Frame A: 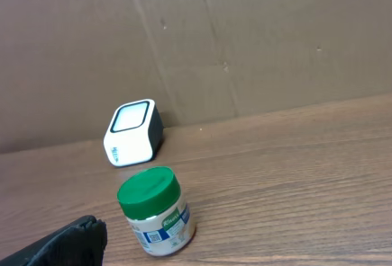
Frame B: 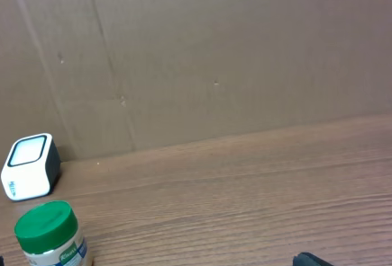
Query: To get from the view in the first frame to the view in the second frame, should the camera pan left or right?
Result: right
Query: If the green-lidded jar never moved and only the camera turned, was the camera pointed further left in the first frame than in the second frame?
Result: yes
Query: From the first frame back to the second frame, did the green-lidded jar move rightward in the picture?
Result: no
